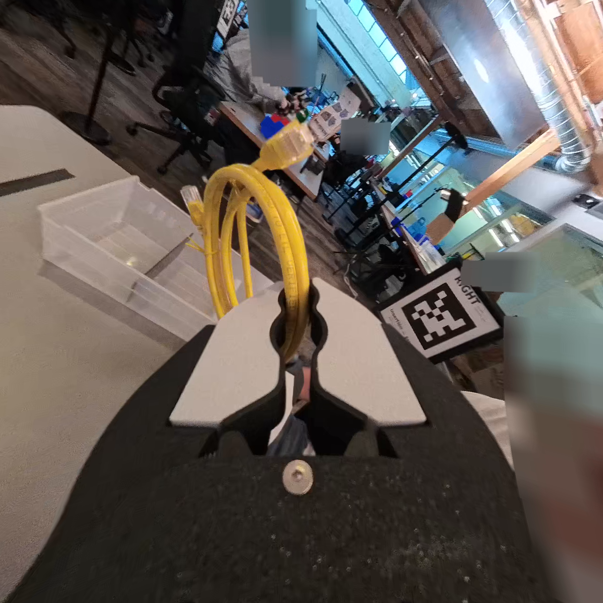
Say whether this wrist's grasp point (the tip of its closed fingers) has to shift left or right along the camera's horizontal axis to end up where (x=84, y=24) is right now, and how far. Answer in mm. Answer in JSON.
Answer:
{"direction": "left", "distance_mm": 2048}

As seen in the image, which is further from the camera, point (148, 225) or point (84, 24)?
point (84, 24)

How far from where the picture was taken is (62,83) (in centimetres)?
171.0

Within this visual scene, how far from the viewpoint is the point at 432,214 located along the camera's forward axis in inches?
172.87

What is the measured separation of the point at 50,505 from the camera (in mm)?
269

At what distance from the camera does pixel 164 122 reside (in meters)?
2.37

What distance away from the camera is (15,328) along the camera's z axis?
1.088 feet

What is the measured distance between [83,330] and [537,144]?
4877 mm

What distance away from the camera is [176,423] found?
2.46 inches

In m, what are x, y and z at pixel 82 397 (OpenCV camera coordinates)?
(-0.292, 0.127, 0.337)

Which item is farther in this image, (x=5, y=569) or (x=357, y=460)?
(x=5, y=569)

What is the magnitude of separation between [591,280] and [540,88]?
255.6cm

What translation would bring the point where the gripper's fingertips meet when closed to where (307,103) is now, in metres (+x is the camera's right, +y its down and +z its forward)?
(0.056, -1.664, 1.992)

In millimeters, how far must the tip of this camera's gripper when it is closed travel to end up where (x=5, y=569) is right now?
381

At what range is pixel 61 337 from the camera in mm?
359

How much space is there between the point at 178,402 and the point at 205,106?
2299 millimetres

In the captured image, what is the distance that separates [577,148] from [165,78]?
168.23 inches

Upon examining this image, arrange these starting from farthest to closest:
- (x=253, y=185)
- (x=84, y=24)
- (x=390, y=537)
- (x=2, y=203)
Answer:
1. (x=84, y=24)
2. (x=2, y=203)
3. (x=253, y=185)
4. (x=390, y=537)

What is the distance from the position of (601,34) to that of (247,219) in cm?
407.6

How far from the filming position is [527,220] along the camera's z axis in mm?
4577

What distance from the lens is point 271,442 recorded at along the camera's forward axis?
0.56 m

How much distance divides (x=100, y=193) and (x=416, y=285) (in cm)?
80.9

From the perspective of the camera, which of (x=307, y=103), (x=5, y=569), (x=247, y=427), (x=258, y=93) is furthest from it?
(x=307, y=103)

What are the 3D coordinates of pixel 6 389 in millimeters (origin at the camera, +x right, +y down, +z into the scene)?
(-344, 103, 295)

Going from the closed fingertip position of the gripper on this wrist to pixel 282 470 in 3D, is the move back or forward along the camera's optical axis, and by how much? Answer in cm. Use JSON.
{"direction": "back", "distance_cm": 9.3}

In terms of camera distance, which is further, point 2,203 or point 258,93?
point 258,93

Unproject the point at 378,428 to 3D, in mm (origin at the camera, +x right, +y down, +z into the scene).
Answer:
(19, 31, 62)
